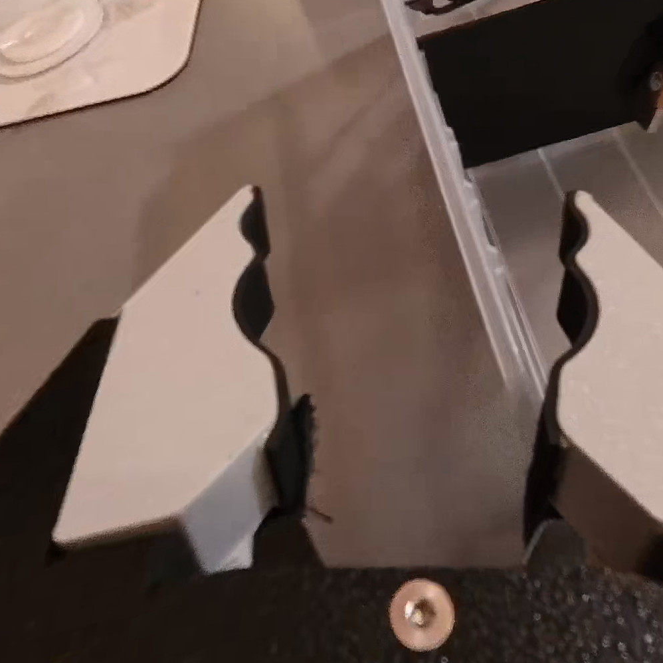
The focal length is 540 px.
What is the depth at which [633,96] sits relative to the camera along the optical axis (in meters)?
0.192

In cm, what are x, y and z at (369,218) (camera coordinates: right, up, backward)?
(2.1, 5.5, -24.4)

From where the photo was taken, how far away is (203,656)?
5.5 cm

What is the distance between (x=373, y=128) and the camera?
0.268m

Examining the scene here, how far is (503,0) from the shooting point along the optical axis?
26.2cm

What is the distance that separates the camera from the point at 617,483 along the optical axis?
64 millimetres

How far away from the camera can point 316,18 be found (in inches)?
12.71

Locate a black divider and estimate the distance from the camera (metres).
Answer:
(572, 75), 0.179 metres

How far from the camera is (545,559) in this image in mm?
59

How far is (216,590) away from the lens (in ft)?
0.193

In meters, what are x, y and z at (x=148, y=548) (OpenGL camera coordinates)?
(-0.018, -0.022, -0.067)

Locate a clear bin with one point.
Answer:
(468, 171)
